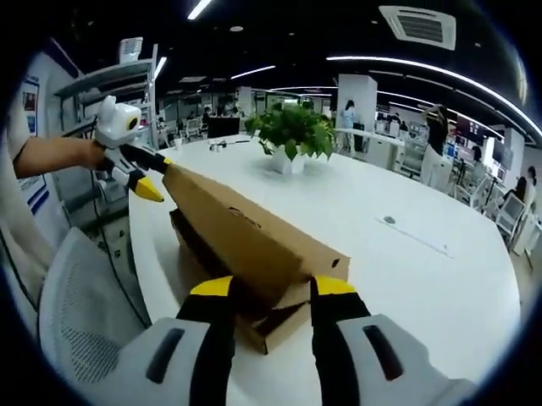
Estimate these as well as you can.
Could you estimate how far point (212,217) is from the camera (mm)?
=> It's about 149 mm away.
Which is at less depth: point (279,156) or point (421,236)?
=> Looks like point (421,236).
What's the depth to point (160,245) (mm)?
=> Roughly 348 mm from the viewpoint.
